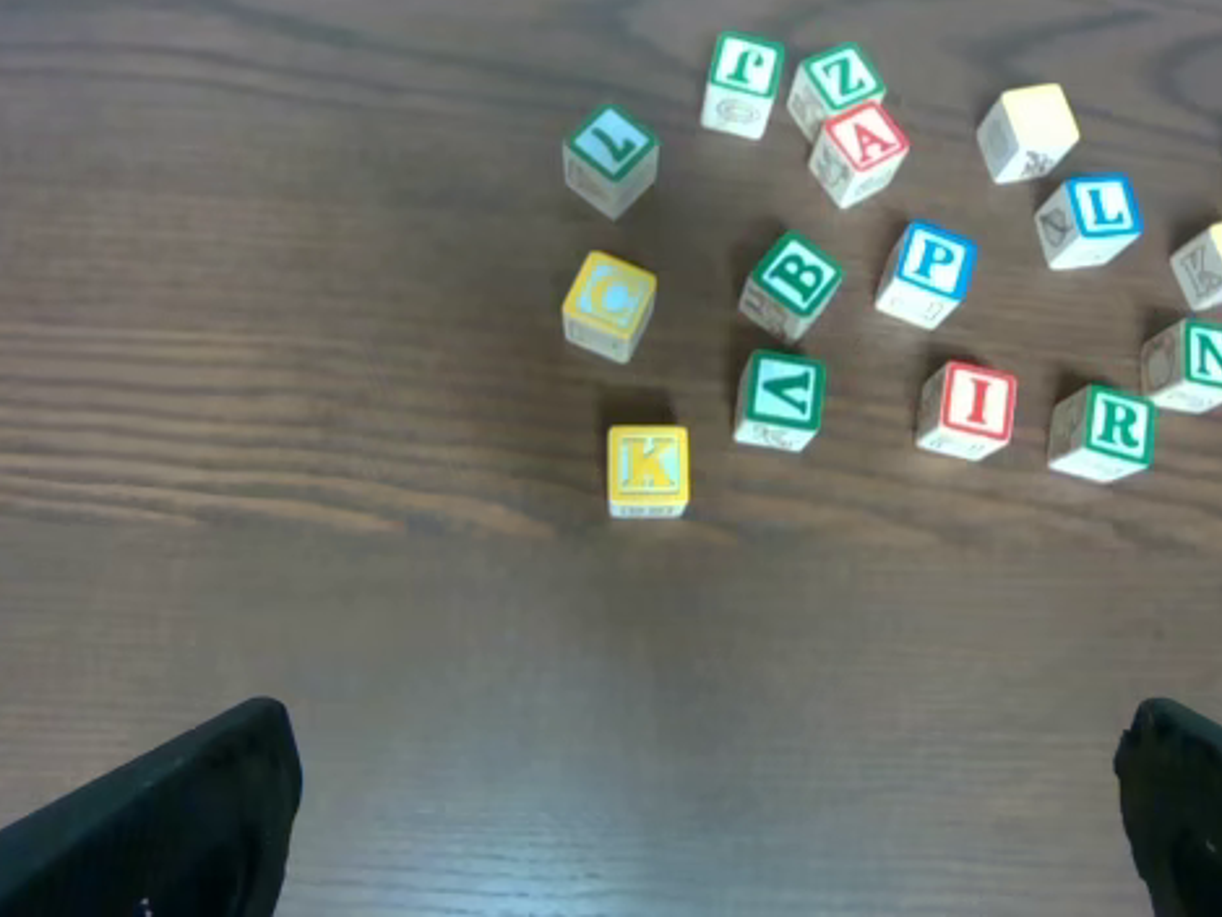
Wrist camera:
**Question:** Can you confirm whether the yellow cube at x=611, y=295 is wider than 3 inches?
**Answer:** no

**Question:** As seen in the frame, should the red-faced cube at x=965, y=412 be carried up or down to reach the green-faced cube at x=611, y=149?
**Answer:** up

**Question:** For horizontal centring in the photo, must the red-faced cube at x=965, y=412 travel left or right?
**Answer:** left

**Question:** In the wrist camera image, does the red-faced cube at x=965, y=412 need to be moved right or left to be at the green-faced cube at x=611, y=149?
**Answer:** left

**Question:** which direction does the yellow cube at x=611, y=295 need to be dragged to reach the red-faced cube at x=965, y=412, right or left?
**Answer:** right

**Question:** Is the green-faced cube at x=611, y=149 down or up from the yellow cube at x=611, y=295, going by the image?
**Answer:** up

**Question:** With an aperture of 1 inch, is the gripper too narrow for the green-faced cube at x=611, y=149?
**Answer:** yes

